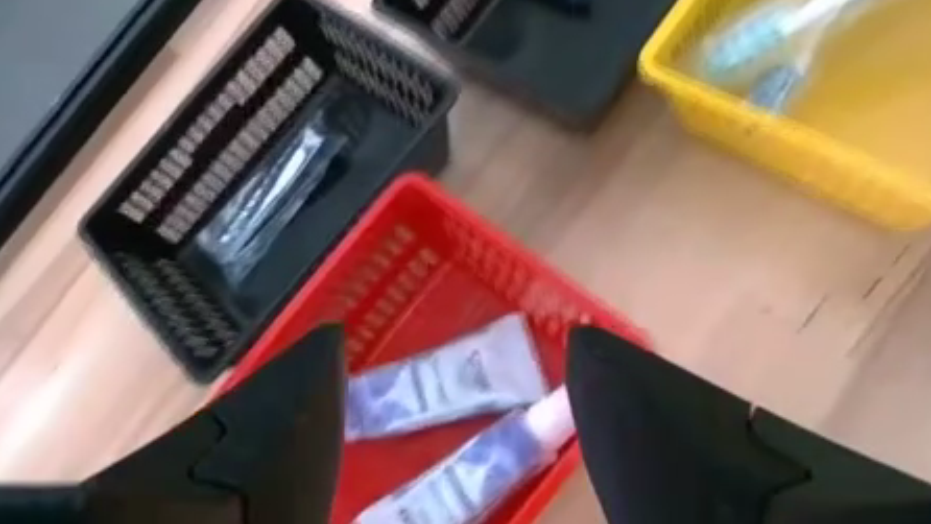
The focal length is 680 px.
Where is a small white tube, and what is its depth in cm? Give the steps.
Position in the image: (474, 378)
Edge pixels: (428, 353), (450, 421)
Span in pixels = sqrt((450 - 428)**2 + (421 - 353)**2) = 71 px
True span ~ 2.8 cm
Distance = focal length * true span / span in pixels = 680 * 2.8 / 71 = 26.8 cm
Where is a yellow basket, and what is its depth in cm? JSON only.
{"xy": [917, 134], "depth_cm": 25.0}
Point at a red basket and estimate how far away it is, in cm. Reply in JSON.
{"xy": [424, 274], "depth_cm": 29.2}
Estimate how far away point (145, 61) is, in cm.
41.3
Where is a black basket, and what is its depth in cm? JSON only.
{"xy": [307, 55], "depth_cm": 34.0}
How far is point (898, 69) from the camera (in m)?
0.260
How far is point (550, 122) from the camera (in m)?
0.307
